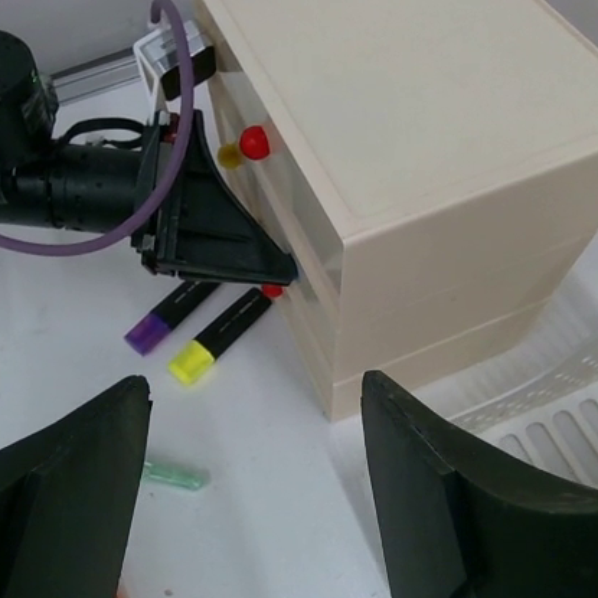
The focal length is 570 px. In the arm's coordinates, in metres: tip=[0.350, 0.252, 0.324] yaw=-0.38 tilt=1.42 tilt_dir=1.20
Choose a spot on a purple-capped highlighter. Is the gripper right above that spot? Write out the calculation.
Purple-capped highlighter: pixel (183, 300)
Spot straight below the gripper: (284, 558)
Offset right in the image ≈ -0.083 m
Offset up in the image ≈ 0.206 m
Image right, in the arm's axes = (cos(yaw), sin(yaw)) = (cos(-0.38), sin(-0.38)) = (0.929, -0.371)
Image up, in the arm's axes = (-sin(yaw), cos(yaw)) = (0.371, 0.929)
Move = offset right × image right + offset up × image up = -0.083 × (0.929, -0.371) + 0.206 × (0.371, 0.929) = (-0.001, 0.222) m
New position = tip + move = (0.350, 0.252) + (-0.001, 0.222) = (0.349, 0.474) m
Distance to move = √((-0.001)² + 0.222²) = 0.222 m
Lined up (within 0.02 m)? 0.222 ≥ 0.02, so no
